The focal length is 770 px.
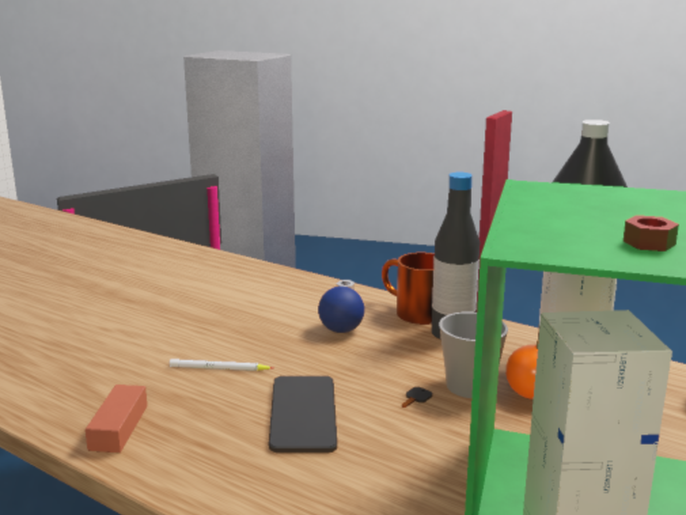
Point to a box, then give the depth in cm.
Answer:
(594, 439), 62.6 cm

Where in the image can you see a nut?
[651,233]

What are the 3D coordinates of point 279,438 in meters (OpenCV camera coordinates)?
(-0.071, 0.198, 0.853)

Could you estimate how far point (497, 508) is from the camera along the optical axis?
0.758 metres

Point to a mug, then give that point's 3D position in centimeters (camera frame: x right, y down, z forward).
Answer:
(412, 286), at (9.8, 4.1, 112.6)

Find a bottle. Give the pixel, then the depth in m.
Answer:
(455,254), 1.046 m

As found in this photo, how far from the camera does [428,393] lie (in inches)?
37.64

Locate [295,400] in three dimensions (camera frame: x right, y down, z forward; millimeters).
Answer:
(-58, 170, 927)

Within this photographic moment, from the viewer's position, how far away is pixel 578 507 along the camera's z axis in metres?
0.648

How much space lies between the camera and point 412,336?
110.7 cm

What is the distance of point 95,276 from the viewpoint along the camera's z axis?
130.8 centimetres

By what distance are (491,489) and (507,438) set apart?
0.313 ft

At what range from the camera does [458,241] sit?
1.043 meters

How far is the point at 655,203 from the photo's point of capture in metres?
0.708

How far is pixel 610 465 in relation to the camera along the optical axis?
636mm
